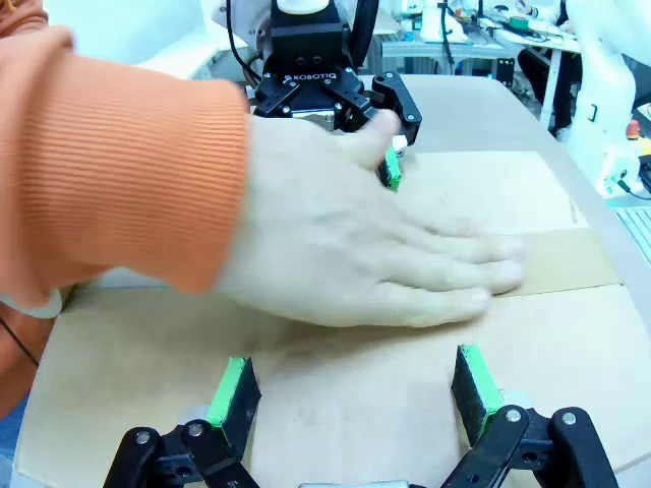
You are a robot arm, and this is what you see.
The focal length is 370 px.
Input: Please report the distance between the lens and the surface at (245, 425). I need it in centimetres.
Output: It's 12.9 centimetres away.
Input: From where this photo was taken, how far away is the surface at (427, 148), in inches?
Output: Approximately 18.4 inches.
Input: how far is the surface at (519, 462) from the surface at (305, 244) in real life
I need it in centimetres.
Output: They're about 10.2 centimetres apart.
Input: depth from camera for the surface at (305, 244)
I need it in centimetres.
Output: 13.5 centimetres, roughly.
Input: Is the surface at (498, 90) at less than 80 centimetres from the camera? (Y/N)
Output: Y
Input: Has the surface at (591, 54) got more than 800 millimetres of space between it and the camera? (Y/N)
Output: N
